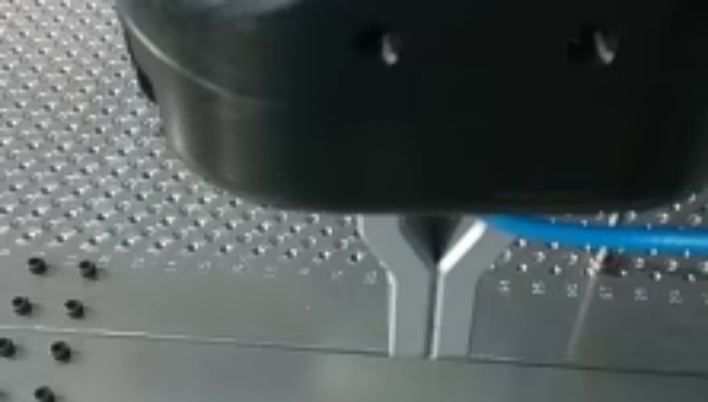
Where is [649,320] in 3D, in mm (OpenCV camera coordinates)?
(171, 69, 556)

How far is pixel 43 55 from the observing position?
72.0 cm

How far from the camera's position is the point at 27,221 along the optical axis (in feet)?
1.972

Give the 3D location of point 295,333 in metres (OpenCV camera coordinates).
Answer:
(-0.033, 0.075, 0.543)

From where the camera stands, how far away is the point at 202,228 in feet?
1.968

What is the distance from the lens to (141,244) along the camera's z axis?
59.0 cm

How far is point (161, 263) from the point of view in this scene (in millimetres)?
579

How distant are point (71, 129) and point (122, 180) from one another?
6.5 cm

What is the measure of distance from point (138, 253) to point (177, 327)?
0.207 ft

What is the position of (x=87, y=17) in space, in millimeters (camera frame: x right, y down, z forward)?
(-202, -138, 754)

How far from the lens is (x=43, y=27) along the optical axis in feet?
2.439

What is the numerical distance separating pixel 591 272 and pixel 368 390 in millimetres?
161

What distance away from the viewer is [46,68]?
0.708 meters

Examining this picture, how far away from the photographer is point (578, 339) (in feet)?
1.787

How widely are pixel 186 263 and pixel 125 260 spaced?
0.036 m

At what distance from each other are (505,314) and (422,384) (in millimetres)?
71

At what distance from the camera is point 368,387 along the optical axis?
518 millimetres
